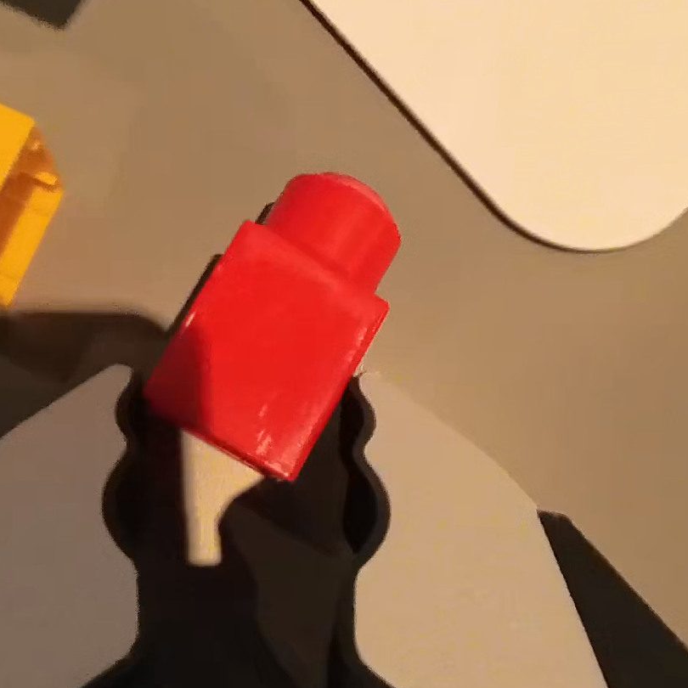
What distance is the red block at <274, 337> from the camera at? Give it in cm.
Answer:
12.5 centimetres
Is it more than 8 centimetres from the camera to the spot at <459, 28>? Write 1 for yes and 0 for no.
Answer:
1
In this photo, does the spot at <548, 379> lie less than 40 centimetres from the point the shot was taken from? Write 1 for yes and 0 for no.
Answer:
1
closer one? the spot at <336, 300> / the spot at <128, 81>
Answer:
The spot at <336, 300>
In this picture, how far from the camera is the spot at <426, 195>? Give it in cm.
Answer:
17.0 centimetres
